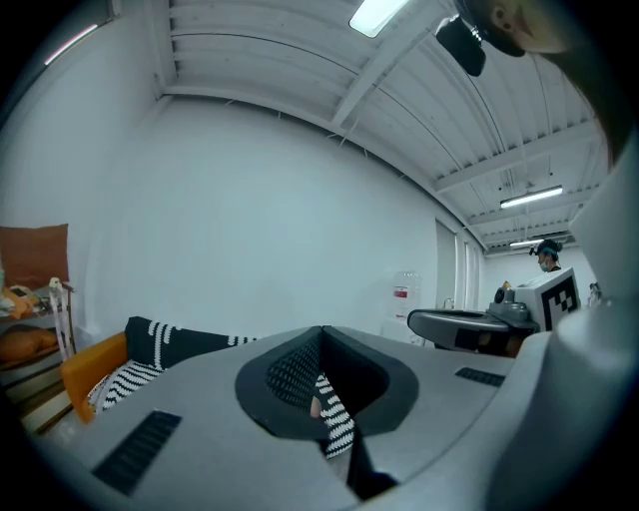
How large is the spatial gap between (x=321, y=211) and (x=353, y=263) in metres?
0.58

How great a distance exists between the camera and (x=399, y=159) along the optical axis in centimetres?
176.9

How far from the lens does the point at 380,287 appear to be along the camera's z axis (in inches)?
60.71

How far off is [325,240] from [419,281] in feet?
3.43

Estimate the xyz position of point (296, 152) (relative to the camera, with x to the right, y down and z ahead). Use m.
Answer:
(-0.236, -1.002, 1.328)

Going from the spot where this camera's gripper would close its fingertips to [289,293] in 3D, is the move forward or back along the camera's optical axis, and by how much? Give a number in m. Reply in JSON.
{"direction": "forward", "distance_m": 1.033}

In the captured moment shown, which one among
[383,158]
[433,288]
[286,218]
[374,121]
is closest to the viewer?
[286,218]

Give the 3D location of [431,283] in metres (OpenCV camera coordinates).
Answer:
(1.745, 0.485, 2.020)

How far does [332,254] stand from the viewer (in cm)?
134.8

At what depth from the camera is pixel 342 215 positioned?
4.756ft

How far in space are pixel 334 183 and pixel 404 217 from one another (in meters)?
1.13

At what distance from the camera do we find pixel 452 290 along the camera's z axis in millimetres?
2648

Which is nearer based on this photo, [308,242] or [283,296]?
[283,296]

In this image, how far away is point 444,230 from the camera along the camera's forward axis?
2.73 meters

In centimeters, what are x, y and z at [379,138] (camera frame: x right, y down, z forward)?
(76.8, -147.4, 158.7)

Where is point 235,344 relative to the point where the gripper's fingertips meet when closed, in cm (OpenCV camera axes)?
(-59.5, 58.5, 76.2)

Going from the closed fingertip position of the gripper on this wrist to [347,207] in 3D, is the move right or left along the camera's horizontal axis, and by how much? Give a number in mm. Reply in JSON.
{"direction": "right", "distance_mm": 278}

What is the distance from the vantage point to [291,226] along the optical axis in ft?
4.00

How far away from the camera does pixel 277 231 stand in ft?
3.83

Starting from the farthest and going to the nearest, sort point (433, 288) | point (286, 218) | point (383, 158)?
point (433, 288) → point (383, 158) → point (286, 218)

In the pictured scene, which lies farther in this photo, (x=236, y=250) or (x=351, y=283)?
(x=351, y=283)

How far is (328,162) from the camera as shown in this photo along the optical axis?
4.837 ft

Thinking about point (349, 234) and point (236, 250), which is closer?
point (236, 250)

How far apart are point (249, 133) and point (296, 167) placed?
1.933 feet

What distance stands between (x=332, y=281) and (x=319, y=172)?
3.532 feet

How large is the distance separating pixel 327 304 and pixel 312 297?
16.5 cm

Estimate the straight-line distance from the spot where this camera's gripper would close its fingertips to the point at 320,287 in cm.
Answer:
117.4
